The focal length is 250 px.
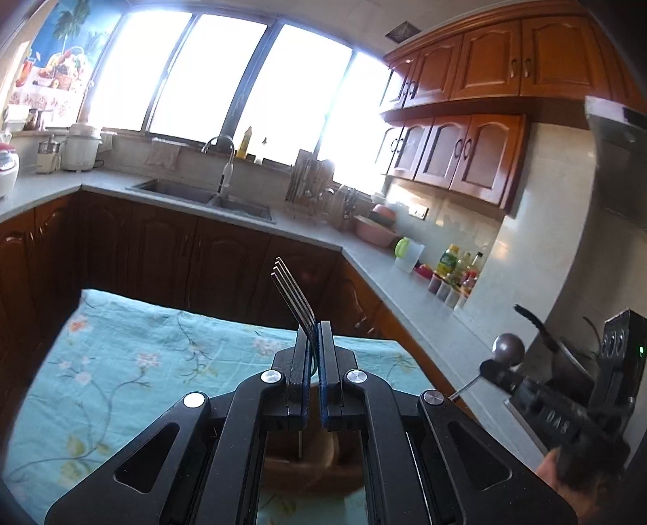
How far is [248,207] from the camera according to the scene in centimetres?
134.7

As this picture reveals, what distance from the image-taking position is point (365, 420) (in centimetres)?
7.4

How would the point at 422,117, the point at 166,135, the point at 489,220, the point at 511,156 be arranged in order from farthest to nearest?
1. the point at 166,135
2. the point at 422,117
3. the point at 489,220
4. the point at 511,156

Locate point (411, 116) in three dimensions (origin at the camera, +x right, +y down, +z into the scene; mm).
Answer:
(610, -909, 1246)

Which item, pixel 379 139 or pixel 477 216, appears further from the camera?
pixel 379 139

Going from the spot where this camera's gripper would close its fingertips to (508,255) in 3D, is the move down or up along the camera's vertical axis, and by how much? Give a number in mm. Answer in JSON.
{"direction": "up", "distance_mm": 69}

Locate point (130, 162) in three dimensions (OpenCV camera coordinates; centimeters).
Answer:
(-120.5, -68.2, 123.1)

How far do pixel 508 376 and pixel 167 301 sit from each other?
4.493 feet

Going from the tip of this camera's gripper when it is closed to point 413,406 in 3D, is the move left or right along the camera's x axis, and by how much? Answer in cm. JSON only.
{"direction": "right", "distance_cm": 3.7}

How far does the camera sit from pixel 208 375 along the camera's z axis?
1.148ft

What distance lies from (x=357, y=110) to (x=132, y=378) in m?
2.03

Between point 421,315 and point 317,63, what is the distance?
1837mm

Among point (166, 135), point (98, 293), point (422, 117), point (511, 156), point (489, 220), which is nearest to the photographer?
point (98, 293)

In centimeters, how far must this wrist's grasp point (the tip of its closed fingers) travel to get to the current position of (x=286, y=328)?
127.9

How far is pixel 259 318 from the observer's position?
1307mm

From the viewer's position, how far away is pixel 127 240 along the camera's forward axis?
97.1cm

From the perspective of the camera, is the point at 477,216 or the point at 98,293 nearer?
the point at 98,293

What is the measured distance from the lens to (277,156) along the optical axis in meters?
1.64

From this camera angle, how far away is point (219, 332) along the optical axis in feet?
1.49

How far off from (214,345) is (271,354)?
109 mm

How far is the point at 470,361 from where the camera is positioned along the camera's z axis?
21.89 inches

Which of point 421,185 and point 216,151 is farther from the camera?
point 216,151

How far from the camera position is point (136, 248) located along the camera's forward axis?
1000 mm

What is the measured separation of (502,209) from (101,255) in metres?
1.80

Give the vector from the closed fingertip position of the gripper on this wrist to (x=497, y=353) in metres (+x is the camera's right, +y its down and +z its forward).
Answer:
(0.159, 0.041, 0.029)

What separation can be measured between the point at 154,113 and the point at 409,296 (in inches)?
78.49

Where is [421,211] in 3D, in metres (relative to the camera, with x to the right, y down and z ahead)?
(0.725, -0.357, 1.506)
